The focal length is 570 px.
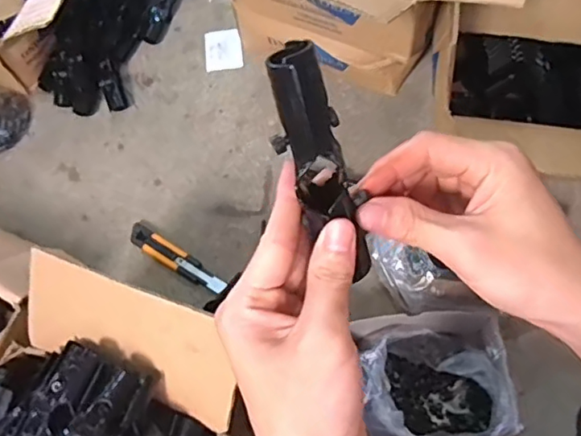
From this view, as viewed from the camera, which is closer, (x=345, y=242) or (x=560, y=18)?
(x=345, y=242)

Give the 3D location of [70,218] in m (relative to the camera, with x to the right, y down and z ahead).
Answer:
(-0.350, -0.002, 0.941)

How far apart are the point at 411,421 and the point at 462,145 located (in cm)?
55.1

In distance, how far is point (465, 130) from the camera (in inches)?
29.34

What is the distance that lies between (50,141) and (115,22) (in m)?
0.247

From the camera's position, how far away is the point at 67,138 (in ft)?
3.293

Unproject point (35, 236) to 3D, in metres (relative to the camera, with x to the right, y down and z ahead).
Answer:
(-0.397, 0.027, 0.928)

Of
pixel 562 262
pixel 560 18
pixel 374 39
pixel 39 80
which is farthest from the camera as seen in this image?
pixel 39 80

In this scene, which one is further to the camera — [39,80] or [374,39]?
[39,80]

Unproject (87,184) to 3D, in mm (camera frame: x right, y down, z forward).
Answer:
(-334, -58, 967)

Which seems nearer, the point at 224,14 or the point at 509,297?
the point at 509,297

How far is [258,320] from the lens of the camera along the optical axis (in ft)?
0.951

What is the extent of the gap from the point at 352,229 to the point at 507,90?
702 millimetres

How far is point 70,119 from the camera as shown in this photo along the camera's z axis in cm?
101.6

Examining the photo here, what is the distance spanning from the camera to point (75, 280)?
2.078 ft

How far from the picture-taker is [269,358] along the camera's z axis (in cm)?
28.3

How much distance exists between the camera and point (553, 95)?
33.61 inches

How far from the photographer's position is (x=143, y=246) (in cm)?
89.2

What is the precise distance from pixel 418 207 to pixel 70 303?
478 millimetres

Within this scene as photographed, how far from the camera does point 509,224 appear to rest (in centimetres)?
28.2

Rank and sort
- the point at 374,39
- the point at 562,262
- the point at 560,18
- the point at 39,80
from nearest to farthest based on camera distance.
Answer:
the point at 562,262 < the point at 374,39 < the point at 560,18 < the point at 39,80

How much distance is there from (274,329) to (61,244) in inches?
28.53

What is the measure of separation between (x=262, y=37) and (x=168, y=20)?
242 mm
